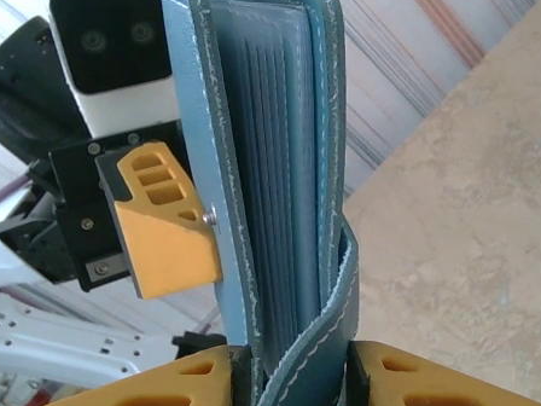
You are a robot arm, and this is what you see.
Query: Which is further into the scene, the spot at pixel (354, 138) or the stitched strap at (304, 377)?
Result: The spot at pixel (354, 138) sits farther back.
Query: Could you work out the distance between the spot at pixel (93, 174) and the stitched strap at (304, 377), in millimetres?
Result: It comes to 153 mm.
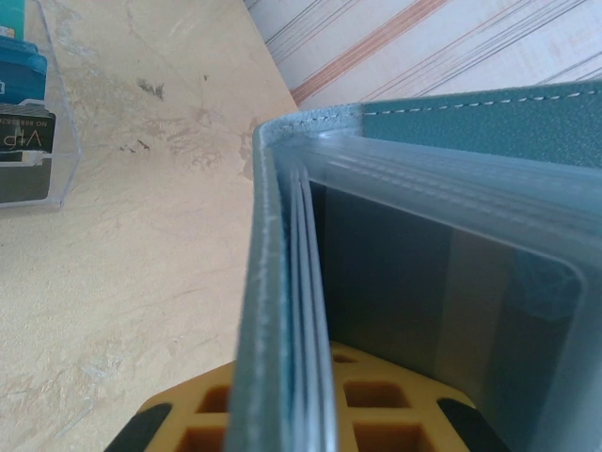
Query: Which is further into the scene, the spot at pixel (30, 304) or the spot at pixel (358, 357)?
Result: The spot at pixel (30, 304) sits farther back.
Query: Could you work out the distance between the dark card marked VIP at (23, 141) and the spot at pixel (164, 51), in millimetres?
Result: It comes to 245 mm.
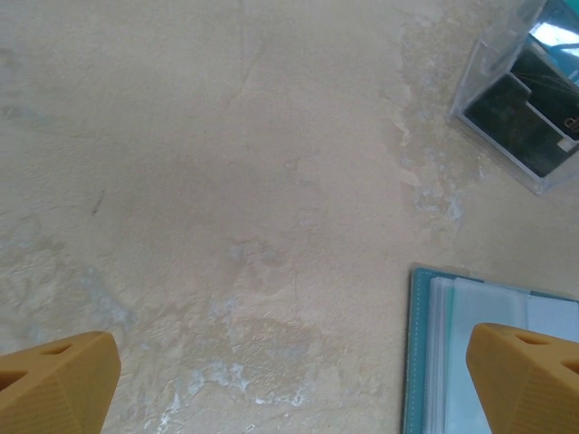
Query: Which is further into the scene, the spot at pixel (557, 114) or the table at (226, 181)?
Result: The spot at pixel (557, 114) sits farther back.
Query: Could you work out the distance between the spot at pixel (171, 51) and the table at (226, 181), in millimetres?
Result: It comes to 82 mm.
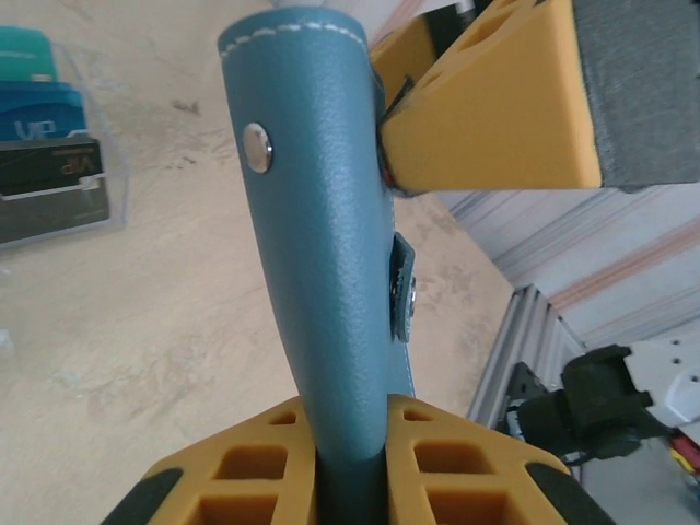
Query: Which is further into the scene, the spot at pixel (183, 210) or the spot at pixel (306, 432)?
Result: The spot at pixel (183, 210) sits farther back.
Query: Could you work out the distance between the blue card at (38, 113) and the dark card at (54, 197), in millimetres?
Result: It comes to 56 mm.
